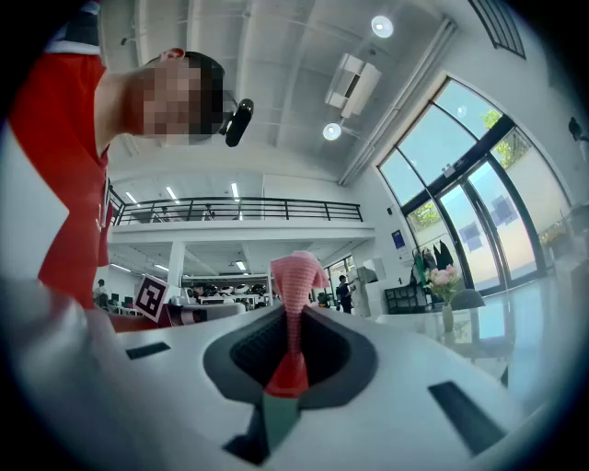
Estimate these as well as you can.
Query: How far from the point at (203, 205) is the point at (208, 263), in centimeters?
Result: 264.9 cm.
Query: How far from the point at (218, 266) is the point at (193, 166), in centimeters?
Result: 420.4 cm.
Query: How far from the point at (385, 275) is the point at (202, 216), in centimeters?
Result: 527.8 cm.
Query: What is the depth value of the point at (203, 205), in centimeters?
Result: 333.3 cm.
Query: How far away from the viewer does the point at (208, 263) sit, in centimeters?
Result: 488.2 cm.
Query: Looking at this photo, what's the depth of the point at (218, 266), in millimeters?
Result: 5247 mm.
